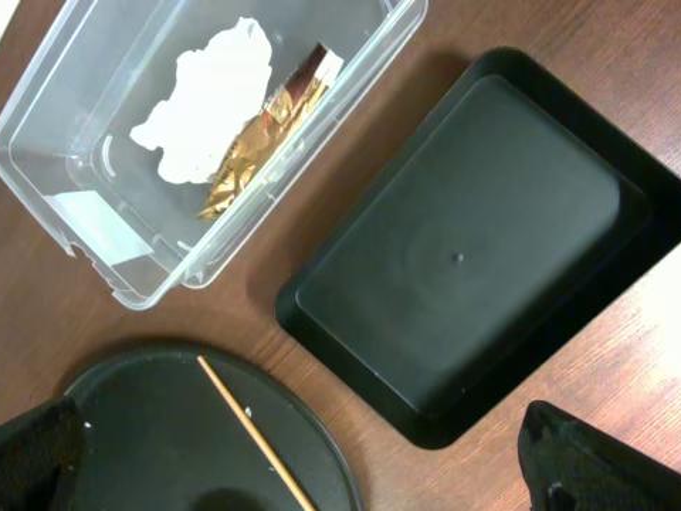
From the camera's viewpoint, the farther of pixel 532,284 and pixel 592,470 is pixel 532,284.
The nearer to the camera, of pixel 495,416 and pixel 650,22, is pixel 650,22.
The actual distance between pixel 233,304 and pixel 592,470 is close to 38.6 cm.
